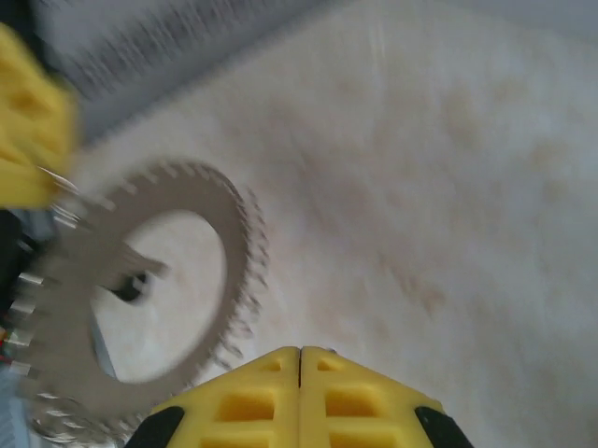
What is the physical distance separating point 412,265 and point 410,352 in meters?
0.084

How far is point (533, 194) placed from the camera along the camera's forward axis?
0.373 m

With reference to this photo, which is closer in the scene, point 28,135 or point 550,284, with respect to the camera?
point 28,135

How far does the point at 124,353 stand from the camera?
368 millimetres

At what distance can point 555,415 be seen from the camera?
0.870 feet

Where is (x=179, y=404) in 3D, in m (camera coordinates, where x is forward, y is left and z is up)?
(0.065, 0.021, -0.032)

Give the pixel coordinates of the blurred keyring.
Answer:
(238, 271)

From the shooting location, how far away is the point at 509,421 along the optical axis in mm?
269

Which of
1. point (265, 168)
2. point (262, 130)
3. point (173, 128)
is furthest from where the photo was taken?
point (173, 128)

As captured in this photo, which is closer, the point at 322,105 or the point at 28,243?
the point at 28,243

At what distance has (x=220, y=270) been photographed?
401mm

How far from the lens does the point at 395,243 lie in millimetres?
375

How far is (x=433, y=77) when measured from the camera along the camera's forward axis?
0.515m

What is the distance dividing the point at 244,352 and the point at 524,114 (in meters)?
0.421

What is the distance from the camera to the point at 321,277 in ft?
1.218

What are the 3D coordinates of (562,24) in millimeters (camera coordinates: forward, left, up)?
(520, -375, 291)

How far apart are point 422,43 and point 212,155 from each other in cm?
36.7

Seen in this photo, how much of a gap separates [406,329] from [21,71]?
0.311 metres
